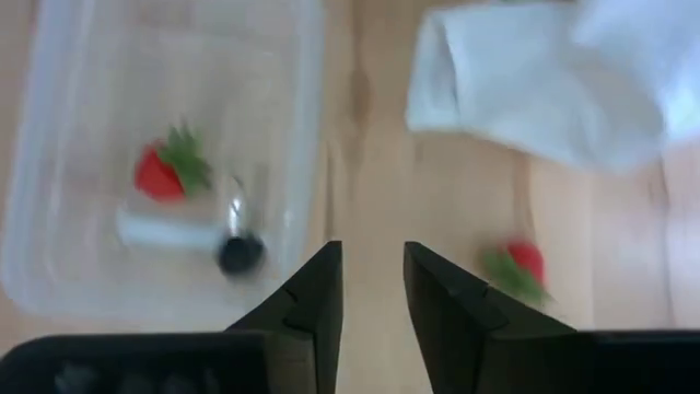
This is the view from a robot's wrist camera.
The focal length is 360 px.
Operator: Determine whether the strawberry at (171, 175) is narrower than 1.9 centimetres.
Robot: no
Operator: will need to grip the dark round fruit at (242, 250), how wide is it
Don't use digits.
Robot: two centimetres
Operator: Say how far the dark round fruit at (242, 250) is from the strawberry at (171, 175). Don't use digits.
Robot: five centimetres
